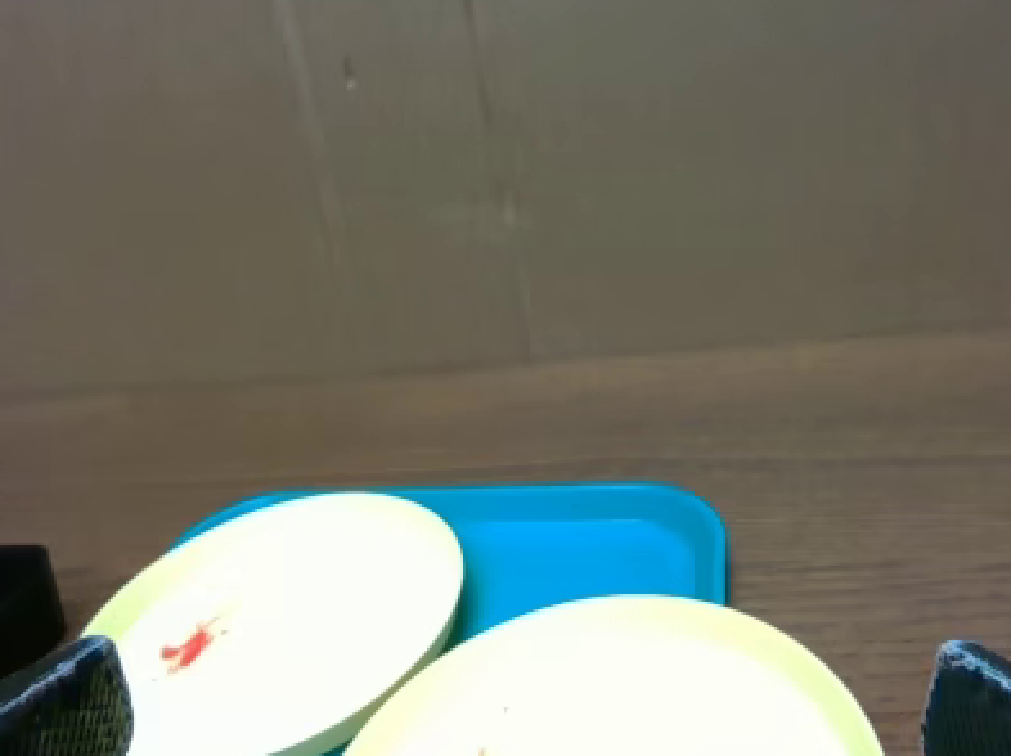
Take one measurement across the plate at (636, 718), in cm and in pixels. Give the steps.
Physical span ≈ 17.6 cm
Edge pixels: (371, 721), (865, 721)
Apparent span = 865 − 371 = 494 px
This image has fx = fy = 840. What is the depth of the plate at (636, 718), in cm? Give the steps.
Depth = focal length × physical span ÷ apparent span = 840 × 17.6 ÷ 494 = 29.9 cm
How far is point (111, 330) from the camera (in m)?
0.740
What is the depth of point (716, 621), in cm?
33.5
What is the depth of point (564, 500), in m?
0.450
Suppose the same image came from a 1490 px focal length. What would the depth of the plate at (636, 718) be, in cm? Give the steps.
Depth = focal length × physical span ÷ apparent span = 1490 × 17.6 ÷ 494 = 53.1 cm
